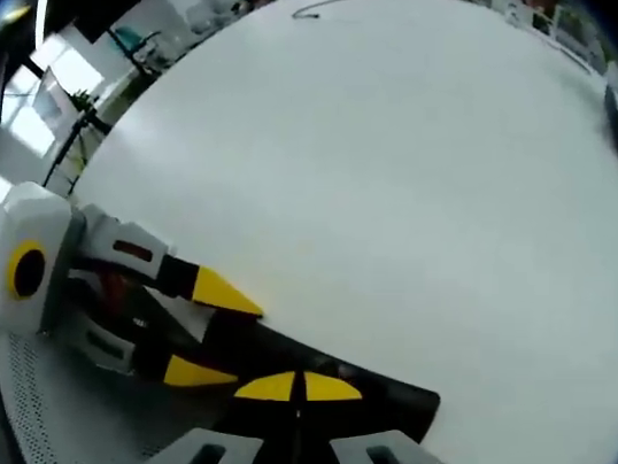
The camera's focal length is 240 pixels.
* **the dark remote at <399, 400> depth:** 99 millimetres
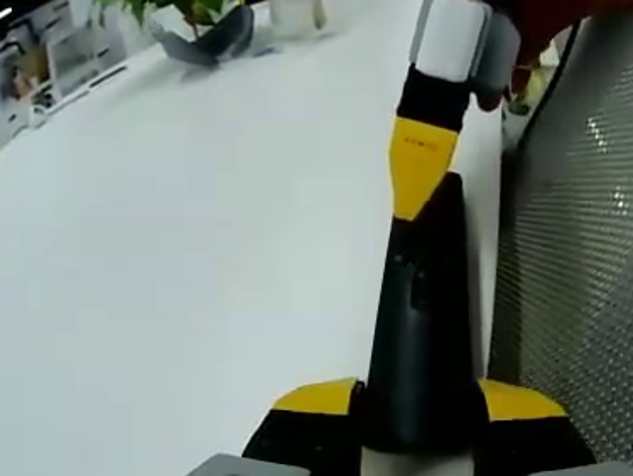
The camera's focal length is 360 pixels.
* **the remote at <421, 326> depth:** 127 millimetres
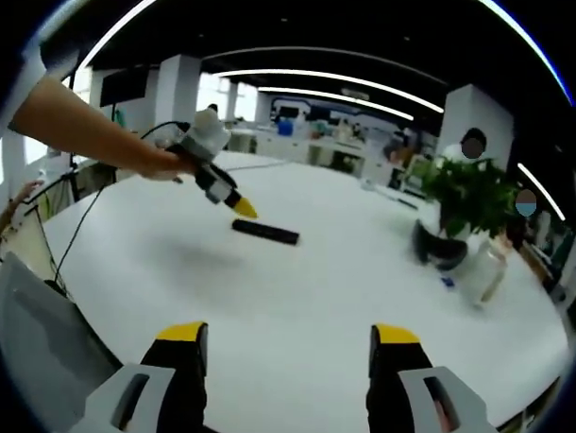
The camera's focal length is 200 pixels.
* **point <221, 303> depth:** 254 millimetres
